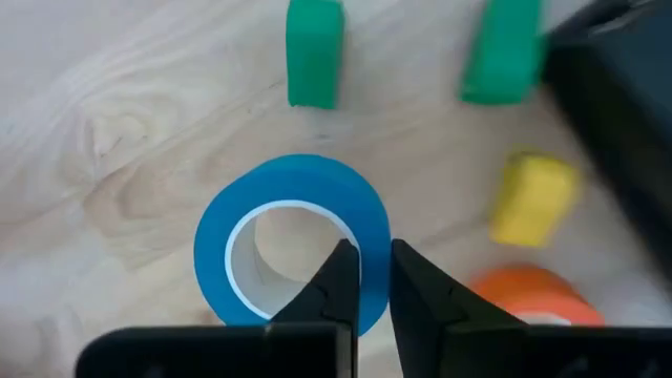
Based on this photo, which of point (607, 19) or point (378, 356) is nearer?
point (607, 19)

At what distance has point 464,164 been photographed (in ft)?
0.479

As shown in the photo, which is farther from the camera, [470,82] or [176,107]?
[176,107]

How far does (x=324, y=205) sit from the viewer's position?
0.320ft

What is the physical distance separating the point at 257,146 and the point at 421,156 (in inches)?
2.93

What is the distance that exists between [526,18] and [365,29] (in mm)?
57

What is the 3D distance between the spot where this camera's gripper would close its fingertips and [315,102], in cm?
6.1

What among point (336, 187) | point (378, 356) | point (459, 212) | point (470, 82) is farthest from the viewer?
point (378, 356)

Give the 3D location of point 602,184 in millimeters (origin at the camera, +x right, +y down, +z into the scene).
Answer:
(110, -4, 140)

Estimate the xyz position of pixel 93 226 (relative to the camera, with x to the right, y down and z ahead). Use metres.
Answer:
(-0.135, 0.019, 0.186)

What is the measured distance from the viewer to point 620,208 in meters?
0.142

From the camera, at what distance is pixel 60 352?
0.725 feet

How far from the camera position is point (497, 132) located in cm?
14.0

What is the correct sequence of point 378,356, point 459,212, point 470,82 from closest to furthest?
point 470,82, point 459,212, point 378,356

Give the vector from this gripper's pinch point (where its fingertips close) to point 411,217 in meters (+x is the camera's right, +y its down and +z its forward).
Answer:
(0.023, -0.007, 0.047)

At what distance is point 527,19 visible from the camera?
11.2 centimetres

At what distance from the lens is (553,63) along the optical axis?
0.414 ft

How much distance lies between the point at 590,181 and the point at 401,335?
0.374ft

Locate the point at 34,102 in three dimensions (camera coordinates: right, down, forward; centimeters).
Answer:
(-15.2, -4.5, 16.8)

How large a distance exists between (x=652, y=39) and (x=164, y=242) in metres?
0.213

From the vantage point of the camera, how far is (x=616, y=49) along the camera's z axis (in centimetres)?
10.2

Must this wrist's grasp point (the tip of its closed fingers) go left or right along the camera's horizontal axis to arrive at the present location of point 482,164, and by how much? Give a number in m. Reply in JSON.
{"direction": "right", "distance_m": 0.051}

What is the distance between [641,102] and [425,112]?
2.72 inches

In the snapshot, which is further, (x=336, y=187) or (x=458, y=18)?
(x=458, y=18)

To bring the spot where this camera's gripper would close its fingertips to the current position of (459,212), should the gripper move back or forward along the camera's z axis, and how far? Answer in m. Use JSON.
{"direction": "forward", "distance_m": 0.043}

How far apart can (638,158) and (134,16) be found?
0.694 feet

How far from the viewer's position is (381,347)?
0.181 meters
